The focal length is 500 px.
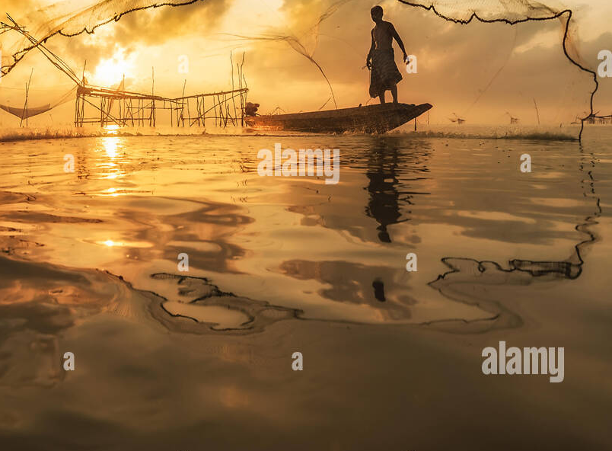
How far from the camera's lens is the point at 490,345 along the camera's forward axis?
3091mm

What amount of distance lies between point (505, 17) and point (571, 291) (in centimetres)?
1055

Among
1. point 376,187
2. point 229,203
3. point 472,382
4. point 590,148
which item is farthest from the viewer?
point 590,148

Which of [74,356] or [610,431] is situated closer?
[610,431]

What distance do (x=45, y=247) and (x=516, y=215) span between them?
231 inches

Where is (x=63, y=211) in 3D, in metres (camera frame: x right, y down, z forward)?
(-3.43, -0.21, 6.97)

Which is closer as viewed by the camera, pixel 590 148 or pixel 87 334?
pixel 87 334

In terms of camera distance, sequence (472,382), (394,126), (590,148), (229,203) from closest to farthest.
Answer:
(472,382) < (229,203) < (590,148) < (394,126)

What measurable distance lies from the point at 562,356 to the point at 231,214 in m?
4.71

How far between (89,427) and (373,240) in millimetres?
3672

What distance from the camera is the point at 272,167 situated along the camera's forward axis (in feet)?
41.3

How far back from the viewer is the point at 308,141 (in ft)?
80.5

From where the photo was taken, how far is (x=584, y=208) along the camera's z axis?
7382 mm

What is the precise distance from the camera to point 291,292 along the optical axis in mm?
3925

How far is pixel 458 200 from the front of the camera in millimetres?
7904

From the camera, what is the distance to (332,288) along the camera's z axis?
403cm

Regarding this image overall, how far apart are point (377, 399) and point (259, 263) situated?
7.73ft

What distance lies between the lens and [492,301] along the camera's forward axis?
12.3ft

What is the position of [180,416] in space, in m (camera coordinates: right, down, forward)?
(-0.58, 0.88, 2.36)

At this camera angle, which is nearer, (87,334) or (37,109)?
(87,334)

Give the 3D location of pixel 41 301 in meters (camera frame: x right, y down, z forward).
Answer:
(-1.96, 0.56, 3.68)

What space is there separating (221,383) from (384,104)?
23.7 m

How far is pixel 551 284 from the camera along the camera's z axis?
413 centimetres
